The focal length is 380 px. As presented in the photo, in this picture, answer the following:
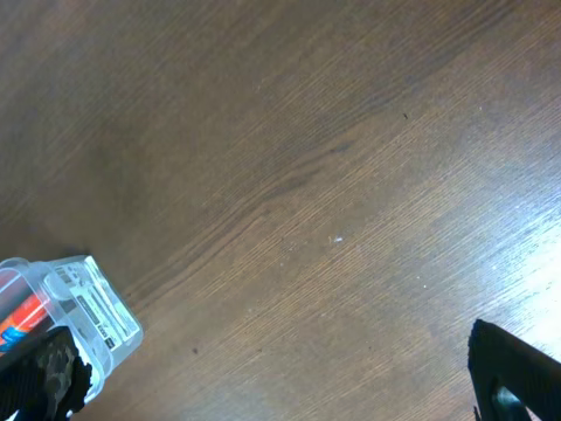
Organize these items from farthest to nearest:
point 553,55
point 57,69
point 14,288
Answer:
point 57,69, point 14,288, point 553,55

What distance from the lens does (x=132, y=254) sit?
1.253 ft

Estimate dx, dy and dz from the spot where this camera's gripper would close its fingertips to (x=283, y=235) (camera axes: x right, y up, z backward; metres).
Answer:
(0.008, 0.011, -0.264)

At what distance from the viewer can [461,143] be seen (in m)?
0.33

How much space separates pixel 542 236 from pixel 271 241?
0.23 m

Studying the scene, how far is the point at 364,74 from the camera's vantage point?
0.34 metres

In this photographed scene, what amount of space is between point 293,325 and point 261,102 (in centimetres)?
21.3

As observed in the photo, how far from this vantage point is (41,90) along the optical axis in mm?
386

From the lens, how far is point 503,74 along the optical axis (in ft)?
1.07

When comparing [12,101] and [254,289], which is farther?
[12,101]

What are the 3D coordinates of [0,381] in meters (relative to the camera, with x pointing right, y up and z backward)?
(-0.050, -0.031, -0.065)

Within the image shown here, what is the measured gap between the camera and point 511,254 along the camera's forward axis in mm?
333

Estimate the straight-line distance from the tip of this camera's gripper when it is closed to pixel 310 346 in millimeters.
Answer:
286

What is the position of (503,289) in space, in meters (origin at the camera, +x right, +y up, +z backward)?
(0.191, -0.068, -0.336)

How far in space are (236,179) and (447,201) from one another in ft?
0.62

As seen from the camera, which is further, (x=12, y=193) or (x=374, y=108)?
(x=12, y=193)

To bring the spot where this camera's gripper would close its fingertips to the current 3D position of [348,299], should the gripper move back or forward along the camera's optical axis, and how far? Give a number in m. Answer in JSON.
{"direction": "forward", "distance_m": 0.260}

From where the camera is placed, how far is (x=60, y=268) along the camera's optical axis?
0.34 m

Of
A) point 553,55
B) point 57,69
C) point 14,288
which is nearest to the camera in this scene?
point 553,55

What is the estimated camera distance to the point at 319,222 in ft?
1.16

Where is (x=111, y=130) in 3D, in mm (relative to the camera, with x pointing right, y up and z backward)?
(-173, 82, -377)

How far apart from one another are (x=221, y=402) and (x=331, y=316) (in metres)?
0.14

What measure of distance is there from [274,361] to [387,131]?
0.24 m

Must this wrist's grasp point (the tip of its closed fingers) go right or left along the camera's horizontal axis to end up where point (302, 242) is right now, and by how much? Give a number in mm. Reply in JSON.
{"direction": "right", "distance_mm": 25}

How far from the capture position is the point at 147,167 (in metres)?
0.37
